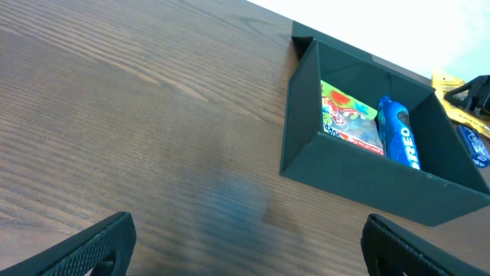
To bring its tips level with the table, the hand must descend 12 cm.
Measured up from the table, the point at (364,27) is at 4 cm.
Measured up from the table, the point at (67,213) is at 0 cm.
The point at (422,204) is 4 cm above the table.
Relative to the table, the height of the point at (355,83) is 4 cm.
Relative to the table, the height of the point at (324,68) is 5 cm.
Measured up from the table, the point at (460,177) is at 6 cm.
